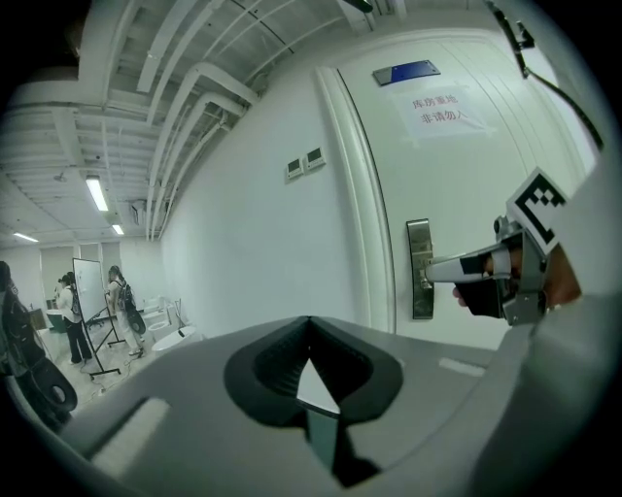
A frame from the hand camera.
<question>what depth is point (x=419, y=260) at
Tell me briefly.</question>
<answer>The distance between the lens and point (x=419, y=260) is 15.2 in.</answer>
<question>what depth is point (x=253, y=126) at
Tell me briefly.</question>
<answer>The distance between the lens and point (x=253, y=126) is 29.2 in.</answer>
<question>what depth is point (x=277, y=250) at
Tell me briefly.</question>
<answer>The distance between the lens and point (x=277, y=250) is 27.1 in.</answer>
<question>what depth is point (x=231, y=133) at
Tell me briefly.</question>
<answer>The distance between the lens and point (x=231, y=133) is 34.4 in.</answer>
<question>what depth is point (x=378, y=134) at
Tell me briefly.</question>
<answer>The distance between the lens and point (x=378, y=134) is 16.1 in.</answer>
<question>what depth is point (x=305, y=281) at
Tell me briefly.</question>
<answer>The distance between the lens and point (x=305, y=281) is 24.3 in.</answer>
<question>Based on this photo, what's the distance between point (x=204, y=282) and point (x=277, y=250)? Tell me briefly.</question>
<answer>The actual distance between point (x=204, y=282) and point (x=277, y=250) is close to 44.3 in.</answer>
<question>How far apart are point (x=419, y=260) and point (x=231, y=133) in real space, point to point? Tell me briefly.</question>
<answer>The straight-line distance between point (x=419, y=260) and point (x=231, y=133) is 55.3 in.</answer>
